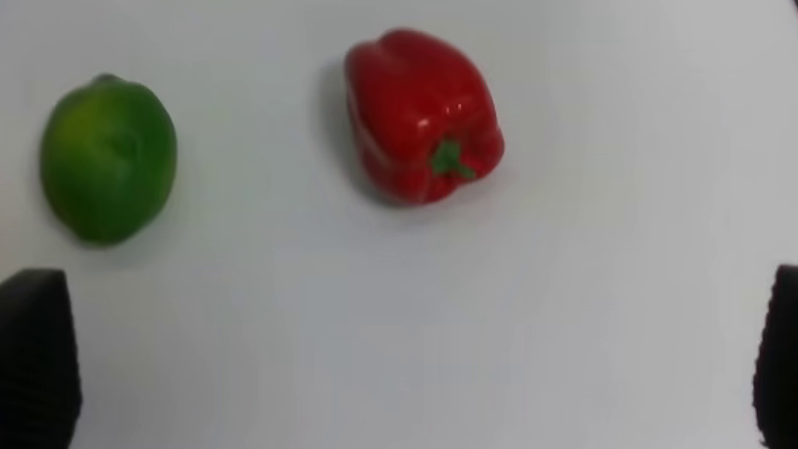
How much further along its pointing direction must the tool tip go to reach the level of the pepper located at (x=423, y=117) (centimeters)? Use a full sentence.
Along the tool axis, the pepper located at (x=423, y=117) sits beyond the tool tip by 30.0 centimeters.
